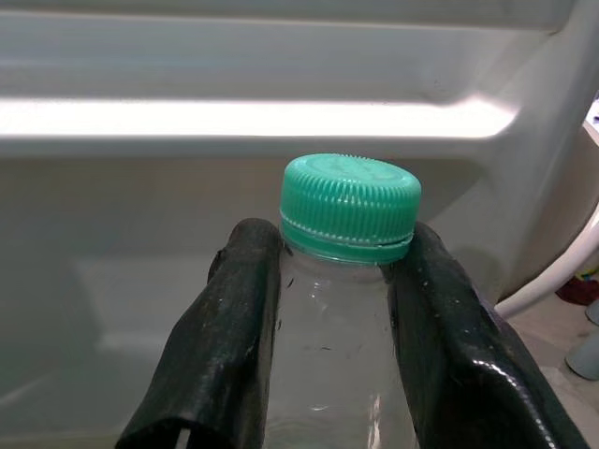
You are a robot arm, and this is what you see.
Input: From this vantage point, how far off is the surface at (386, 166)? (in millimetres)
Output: 99
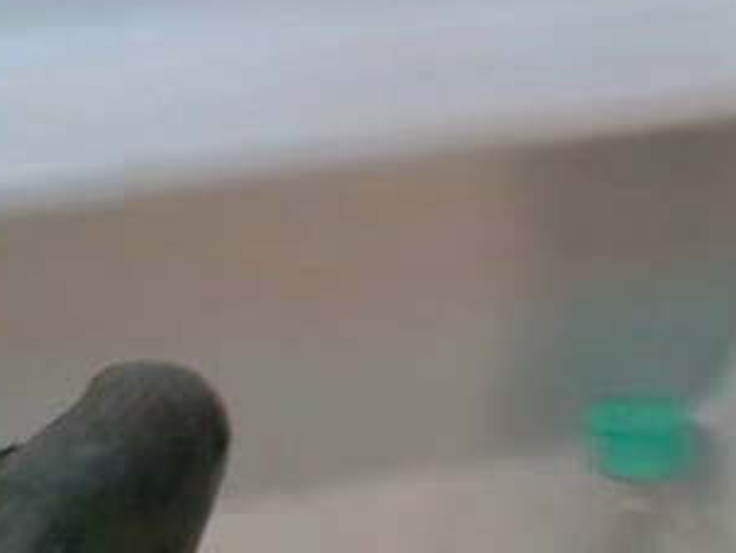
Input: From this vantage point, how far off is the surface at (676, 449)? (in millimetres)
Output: 262
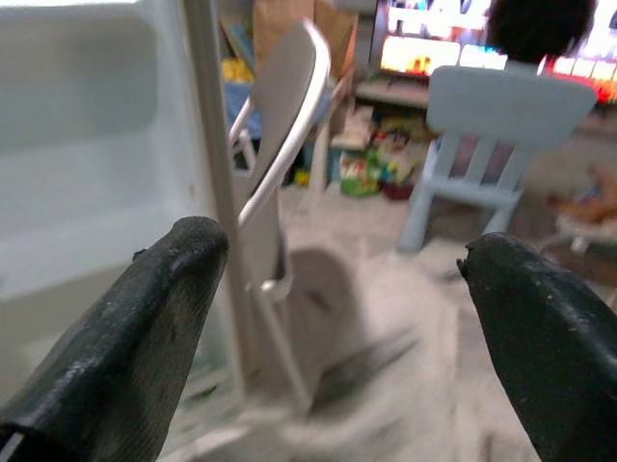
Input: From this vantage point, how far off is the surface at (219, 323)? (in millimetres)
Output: 471
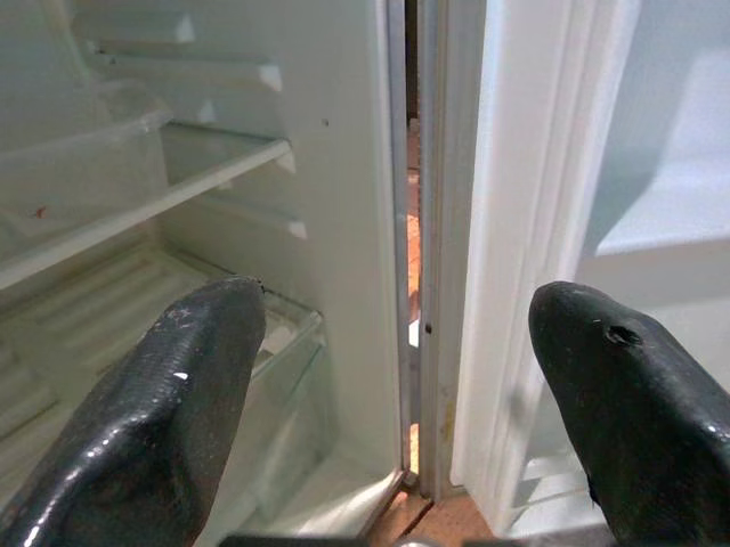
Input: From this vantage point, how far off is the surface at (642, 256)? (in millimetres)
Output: 287
